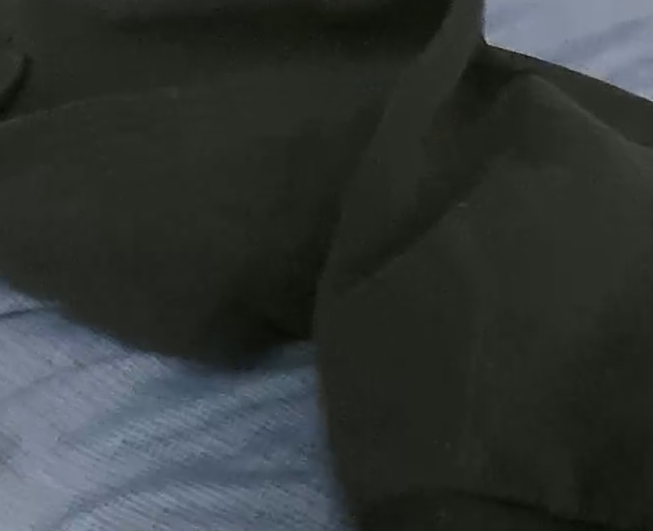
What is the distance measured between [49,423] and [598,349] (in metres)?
0.14

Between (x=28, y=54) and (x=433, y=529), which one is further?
(x=28, y=54)

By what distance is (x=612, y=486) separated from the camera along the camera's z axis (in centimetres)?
10.6

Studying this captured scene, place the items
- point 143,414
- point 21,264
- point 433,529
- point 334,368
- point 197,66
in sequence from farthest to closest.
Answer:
point 197,66, point 21,264, point 143,414, point 334,368, point 433,529

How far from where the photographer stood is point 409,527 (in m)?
0.10

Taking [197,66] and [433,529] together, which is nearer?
[433,529]

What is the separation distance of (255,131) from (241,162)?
0.040 feet

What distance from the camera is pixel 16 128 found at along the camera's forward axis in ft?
0.64

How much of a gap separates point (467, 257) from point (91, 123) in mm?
135

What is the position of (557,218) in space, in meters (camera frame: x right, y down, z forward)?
(0.053, -0.012, 0.137)

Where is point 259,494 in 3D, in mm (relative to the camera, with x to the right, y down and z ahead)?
(-17, 53, 138)

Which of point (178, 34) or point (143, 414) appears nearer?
point (143, 414)

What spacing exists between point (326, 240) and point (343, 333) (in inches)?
1.43

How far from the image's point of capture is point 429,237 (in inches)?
5.45

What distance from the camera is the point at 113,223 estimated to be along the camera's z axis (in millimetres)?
172

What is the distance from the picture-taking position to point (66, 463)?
5.75 inches

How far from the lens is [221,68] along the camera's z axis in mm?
216

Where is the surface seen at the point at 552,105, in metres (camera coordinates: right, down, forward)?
(0.063, -0.050, 0.168)

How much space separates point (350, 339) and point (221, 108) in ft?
0.32

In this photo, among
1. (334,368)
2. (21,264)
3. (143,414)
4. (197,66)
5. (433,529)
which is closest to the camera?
(433,529)

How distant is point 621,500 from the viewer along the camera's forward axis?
104 millimetres

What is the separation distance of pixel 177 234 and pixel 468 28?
105 millimetres

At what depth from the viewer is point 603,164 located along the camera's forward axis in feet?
0.49
